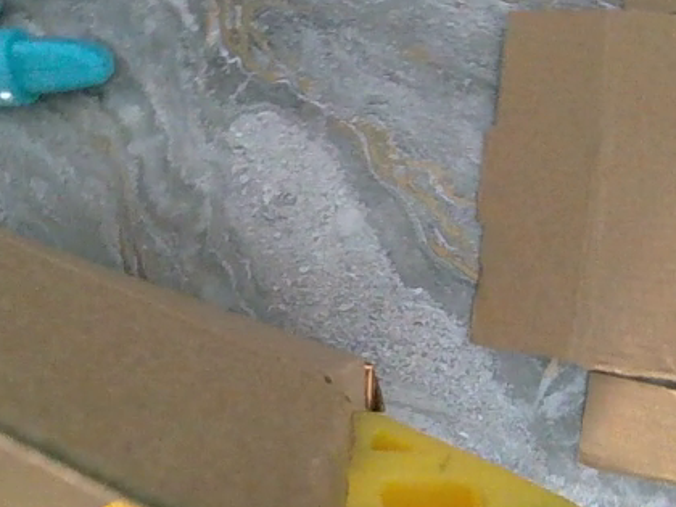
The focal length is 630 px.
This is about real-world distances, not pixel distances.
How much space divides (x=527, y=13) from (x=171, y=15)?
6.00 inches

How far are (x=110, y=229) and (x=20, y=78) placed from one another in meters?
0.07

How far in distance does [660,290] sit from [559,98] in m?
0.08

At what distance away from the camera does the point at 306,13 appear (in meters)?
0.26

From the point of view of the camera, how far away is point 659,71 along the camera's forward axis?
24.7cm

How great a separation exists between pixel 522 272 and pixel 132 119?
0.18 meters

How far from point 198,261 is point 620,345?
0.561 ft

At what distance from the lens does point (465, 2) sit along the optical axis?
256 millimetres

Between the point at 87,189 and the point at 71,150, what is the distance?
0.02m

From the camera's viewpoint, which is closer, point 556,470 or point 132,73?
point 556,470

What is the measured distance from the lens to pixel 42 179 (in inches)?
10.72

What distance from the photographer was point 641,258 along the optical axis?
24.5 centimetres

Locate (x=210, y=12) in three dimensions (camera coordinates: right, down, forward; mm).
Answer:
(-56, -106, 267)

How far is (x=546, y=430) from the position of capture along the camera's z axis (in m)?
0.25

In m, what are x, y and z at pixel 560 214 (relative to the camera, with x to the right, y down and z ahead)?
(0.088, -0.015, 0.248)

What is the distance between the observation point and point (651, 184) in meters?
0.24

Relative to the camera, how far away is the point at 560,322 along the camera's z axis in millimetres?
248

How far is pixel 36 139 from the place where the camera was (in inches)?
10.76

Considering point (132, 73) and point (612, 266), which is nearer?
point (612, 266)

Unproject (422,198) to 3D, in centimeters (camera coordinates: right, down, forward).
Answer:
(3.4, -2.2, 25.6)
